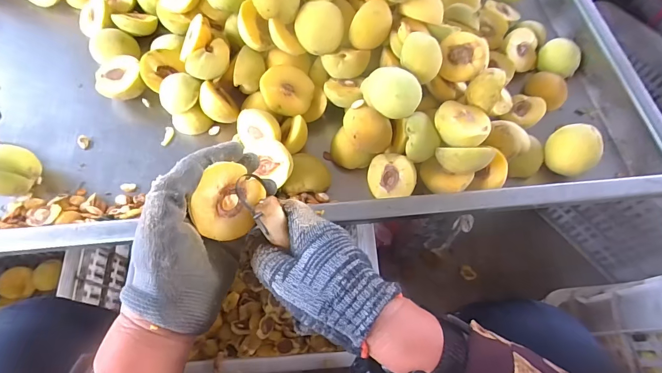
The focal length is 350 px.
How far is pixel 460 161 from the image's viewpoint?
0.378m

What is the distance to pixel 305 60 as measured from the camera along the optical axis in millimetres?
464

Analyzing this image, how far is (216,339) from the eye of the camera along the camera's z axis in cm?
63.0

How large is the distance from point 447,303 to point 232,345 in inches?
18.42

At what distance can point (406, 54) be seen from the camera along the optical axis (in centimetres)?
39.6

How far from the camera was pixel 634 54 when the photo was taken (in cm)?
82.0

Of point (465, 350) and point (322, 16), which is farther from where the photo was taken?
point (322, 16)

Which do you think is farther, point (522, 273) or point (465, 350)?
point (522, 273)

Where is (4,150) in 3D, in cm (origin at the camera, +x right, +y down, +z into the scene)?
(-35.7, -3.9, 38.3)

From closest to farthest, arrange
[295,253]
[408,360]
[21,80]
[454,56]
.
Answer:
1. [408,360]
2. [295,253]
3. [454,56]
4. [21,80]

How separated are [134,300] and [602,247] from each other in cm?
93.1

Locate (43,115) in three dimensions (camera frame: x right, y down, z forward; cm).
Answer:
(-38.0, -9.3, 46.4)

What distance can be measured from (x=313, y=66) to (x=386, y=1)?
0.388ft

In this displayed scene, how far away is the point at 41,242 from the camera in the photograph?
35.0 cm

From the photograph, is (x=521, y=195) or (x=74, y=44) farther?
(x=74, y=44)

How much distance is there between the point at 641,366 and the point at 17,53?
905mm

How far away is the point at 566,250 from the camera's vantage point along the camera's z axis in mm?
831

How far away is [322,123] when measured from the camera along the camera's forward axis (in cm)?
50.4

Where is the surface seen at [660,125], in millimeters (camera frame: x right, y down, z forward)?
(415, -77, 442)

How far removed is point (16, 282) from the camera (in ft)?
2.306

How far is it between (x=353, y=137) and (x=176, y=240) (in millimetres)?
233

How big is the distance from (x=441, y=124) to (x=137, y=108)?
396 millimetres

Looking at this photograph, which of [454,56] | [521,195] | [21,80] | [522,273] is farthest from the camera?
[522,273]
